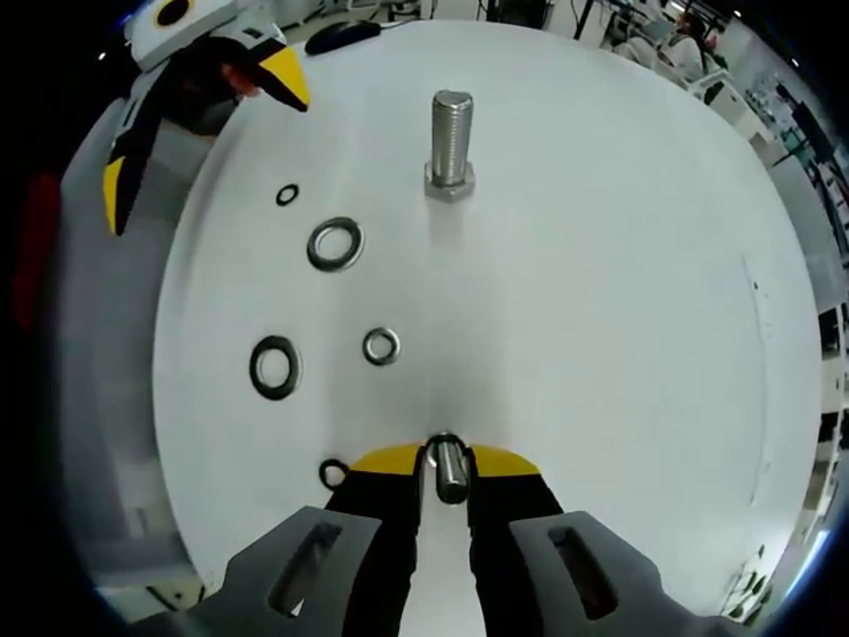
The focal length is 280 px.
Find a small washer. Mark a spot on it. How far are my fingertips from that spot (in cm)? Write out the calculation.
Where the fingertips would meet: pixel (443, 453), depth ≈ 12.5 cm
Small washer: pixel (381, 332), depth ≈ 14.2 cm
Forward = object depth − fingertip depth = 14.2 − 12.5 = 1.7 cm
Right of the fingertips ≈ -3.2 cm
Down from the fingertips ≈ -5.8 cm
Distance = √(forward² + right² + down²) = √(1.7² + (-3.2)² + (-5.8)²) = 6.8 cm
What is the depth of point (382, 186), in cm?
16.1
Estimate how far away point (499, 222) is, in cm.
15.6
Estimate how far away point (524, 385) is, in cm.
13.7
